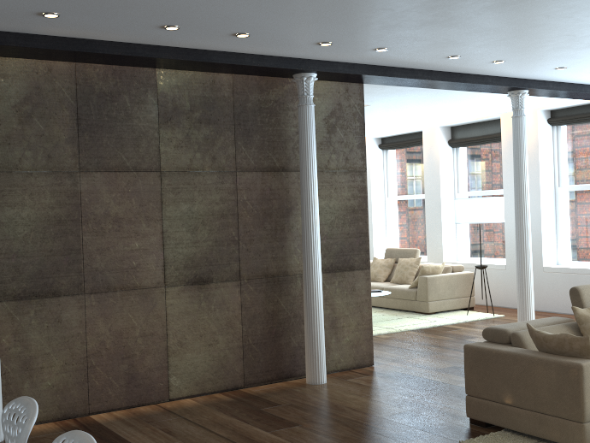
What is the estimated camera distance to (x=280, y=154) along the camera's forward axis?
724cm

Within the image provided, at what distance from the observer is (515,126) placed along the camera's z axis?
873 centimetres

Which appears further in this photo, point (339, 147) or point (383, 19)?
point (339, 147)

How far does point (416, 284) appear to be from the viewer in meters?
11.6

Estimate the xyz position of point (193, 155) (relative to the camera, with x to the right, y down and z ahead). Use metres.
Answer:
(-0.90, -0.59, 6.73)

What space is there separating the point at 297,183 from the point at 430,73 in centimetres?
180

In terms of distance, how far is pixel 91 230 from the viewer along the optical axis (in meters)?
6.20

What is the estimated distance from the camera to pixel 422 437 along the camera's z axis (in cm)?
534

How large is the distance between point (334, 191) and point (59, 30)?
3.19 m

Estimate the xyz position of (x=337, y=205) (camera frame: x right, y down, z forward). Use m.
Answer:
(0.42, -0.16, 7.60)

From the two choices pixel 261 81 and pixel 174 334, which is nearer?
pixel 174 334

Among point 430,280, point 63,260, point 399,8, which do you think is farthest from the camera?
point 430,280

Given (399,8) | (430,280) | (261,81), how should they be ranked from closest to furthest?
(399,8) < (261,81) < (430,280)

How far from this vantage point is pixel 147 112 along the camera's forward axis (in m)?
6.49

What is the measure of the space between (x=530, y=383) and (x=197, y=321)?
9.58 ft

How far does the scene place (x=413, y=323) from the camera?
10.5 metres

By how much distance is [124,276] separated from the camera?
635cm

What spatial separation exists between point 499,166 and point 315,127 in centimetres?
590

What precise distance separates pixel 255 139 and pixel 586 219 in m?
6.17

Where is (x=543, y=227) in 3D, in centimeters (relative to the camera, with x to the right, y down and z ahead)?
(368, 9, 1141)

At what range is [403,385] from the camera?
22.8ft

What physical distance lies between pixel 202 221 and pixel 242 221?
415 mm
